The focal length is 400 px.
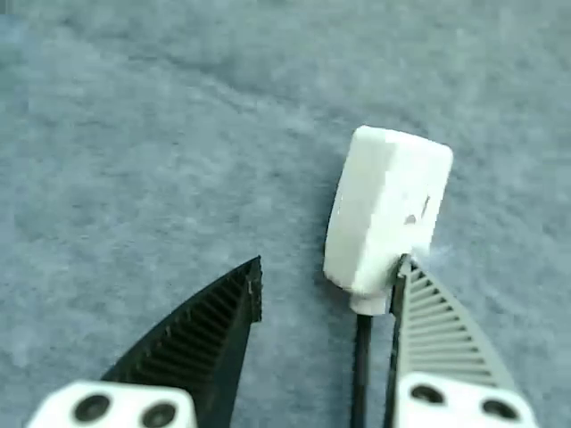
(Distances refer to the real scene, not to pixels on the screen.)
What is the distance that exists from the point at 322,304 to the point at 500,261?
0.211ft

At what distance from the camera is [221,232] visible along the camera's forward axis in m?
0.142

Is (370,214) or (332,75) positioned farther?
(332,75)

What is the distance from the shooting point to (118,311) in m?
0.143

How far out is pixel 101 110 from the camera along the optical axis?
5.54 inches

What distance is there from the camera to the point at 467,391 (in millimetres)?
74

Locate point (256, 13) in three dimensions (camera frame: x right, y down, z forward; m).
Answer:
(-0.010, -0.069, 0.139)

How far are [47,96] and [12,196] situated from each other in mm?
37

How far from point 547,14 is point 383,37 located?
0.058 m

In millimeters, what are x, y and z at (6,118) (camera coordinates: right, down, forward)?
(-98, -33, 141)

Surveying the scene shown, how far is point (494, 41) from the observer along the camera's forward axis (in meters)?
0.139

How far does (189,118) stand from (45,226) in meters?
0.063

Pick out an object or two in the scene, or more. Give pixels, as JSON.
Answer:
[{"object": "black cord", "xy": [361, 366]}]

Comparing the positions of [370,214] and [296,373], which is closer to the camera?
[370,214]

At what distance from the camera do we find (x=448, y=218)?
0.142 m

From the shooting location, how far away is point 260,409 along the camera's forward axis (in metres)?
0.145

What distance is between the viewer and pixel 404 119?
141mm
